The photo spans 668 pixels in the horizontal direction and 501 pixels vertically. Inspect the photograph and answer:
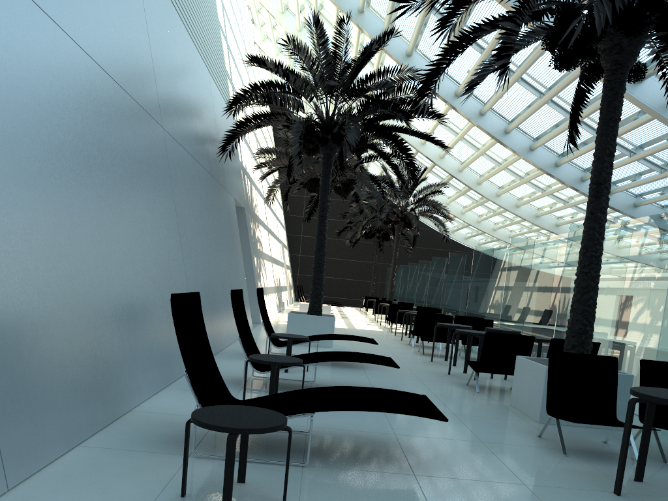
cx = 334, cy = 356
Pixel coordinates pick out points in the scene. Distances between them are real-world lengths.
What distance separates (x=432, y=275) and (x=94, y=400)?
55.9 feet

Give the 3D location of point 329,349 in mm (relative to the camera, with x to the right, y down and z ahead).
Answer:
(-86, -130, 11593)

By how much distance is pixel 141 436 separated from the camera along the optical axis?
4.48 metres

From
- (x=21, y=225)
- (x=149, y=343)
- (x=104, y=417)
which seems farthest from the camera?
(x=149, y=343)

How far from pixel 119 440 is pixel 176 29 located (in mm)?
8062

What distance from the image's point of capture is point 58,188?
430 centimetres

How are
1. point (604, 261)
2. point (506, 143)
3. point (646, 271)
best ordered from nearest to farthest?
1. point (646, 271)
2. point (604, 261)
3. point (506, 143)

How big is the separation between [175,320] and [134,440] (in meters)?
1.07

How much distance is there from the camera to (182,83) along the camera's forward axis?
9.46 metres

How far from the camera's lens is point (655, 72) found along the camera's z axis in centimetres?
1122

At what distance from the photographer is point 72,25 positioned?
497cm

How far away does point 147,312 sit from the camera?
6068 mm

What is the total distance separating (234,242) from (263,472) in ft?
32.6

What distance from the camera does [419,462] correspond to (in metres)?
4.48

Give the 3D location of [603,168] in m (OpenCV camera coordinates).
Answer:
(3.12, -2.17, 6.58)

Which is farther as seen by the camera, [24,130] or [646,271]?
[646,271]

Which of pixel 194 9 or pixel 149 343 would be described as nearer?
pixel 149 343

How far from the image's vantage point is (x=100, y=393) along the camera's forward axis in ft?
15.1

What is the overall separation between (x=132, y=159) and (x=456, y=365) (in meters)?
7.05

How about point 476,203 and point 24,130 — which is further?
point 476,203

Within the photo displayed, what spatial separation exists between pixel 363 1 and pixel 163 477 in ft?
56.2

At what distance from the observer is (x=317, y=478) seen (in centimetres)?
389

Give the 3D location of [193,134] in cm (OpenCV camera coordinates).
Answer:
(-243, -382, 981)
